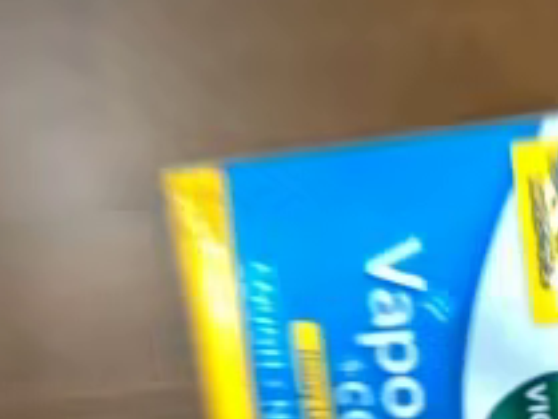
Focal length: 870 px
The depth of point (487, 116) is 184 millimetres.
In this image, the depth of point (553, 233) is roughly 154 millimetres.
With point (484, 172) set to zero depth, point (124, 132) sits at 53 millimetres.
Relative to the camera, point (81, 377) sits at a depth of 223 millimetres.
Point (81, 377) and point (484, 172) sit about 118 millimetres from each other.
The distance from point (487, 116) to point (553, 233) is 39 millimetres.
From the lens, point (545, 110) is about 179 millimetres away.
